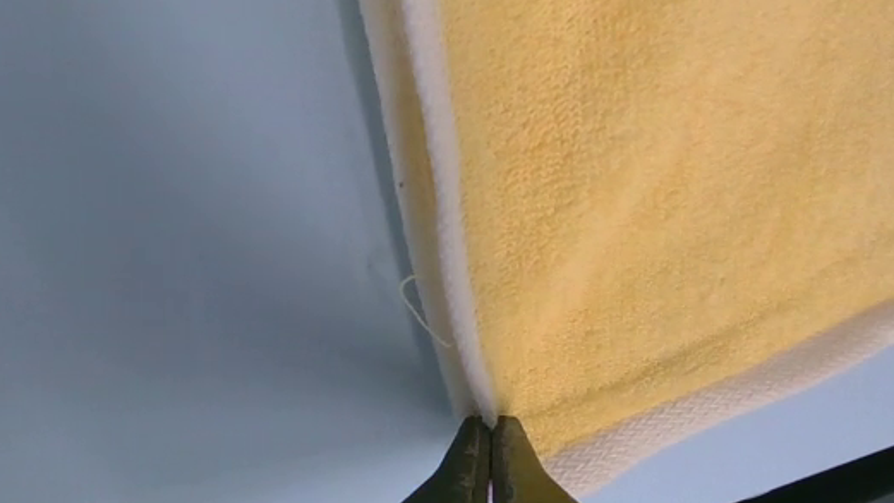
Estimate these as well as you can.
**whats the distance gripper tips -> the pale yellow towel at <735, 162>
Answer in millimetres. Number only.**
85

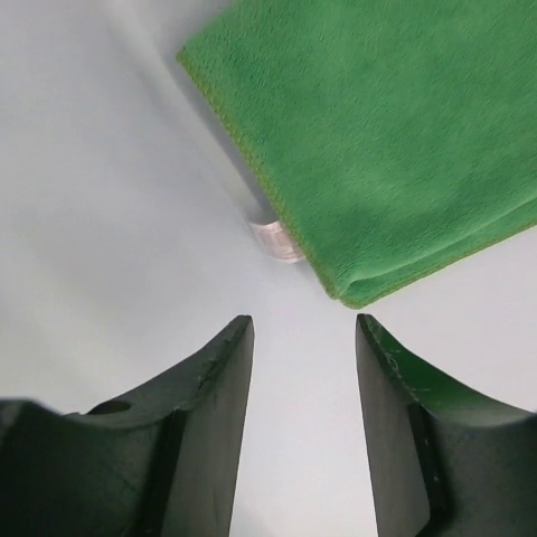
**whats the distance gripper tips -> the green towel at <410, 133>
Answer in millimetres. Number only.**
106

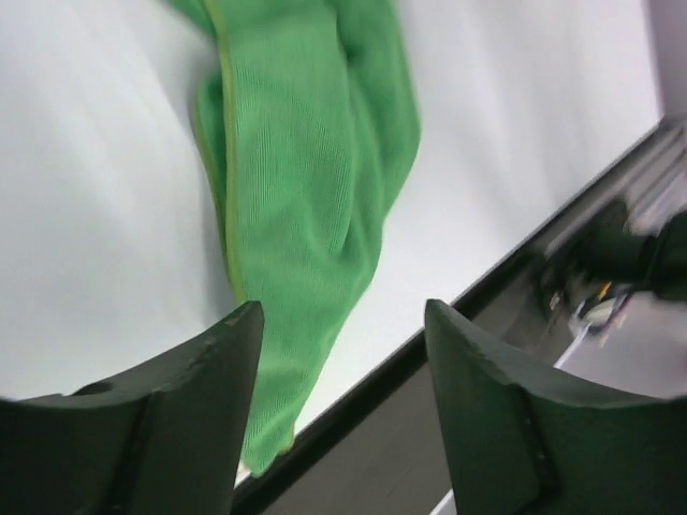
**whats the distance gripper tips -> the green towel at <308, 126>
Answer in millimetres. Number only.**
167

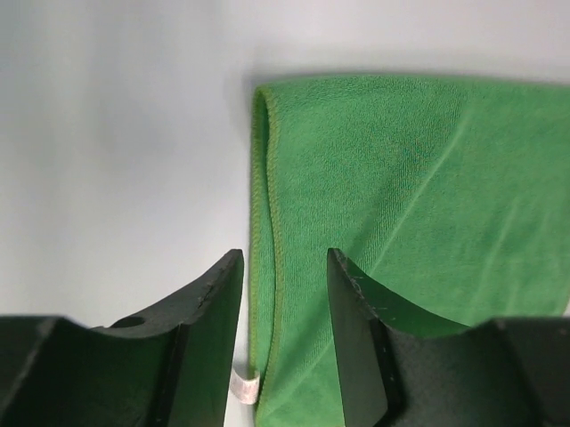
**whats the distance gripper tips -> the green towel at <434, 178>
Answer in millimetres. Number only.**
145

